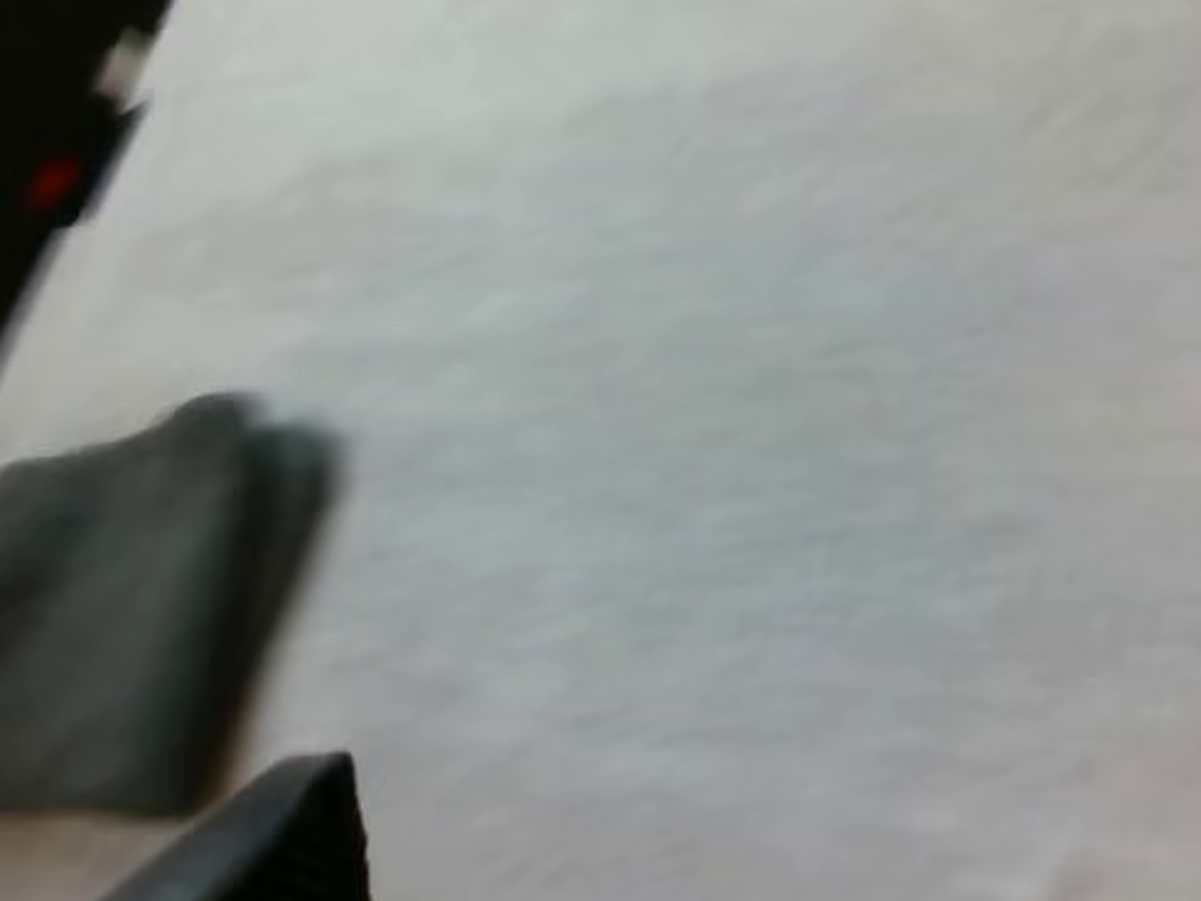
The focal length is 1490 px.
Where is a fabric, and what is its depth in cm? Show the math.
Pixel: (119, 578)
Edges: (21, 808), (190, 402)
Apparent span = √((190 - 21)² + (808 - 402)²) = 440 px
Real span ≈ 16.7 cm
Distance = focal length · real span / apparent span = 1490 · 16.7 / 440 = 56.6 cm
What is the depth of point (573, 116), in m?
0.599
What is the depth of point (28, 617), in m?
0.594
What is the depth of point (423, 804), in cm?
49.0
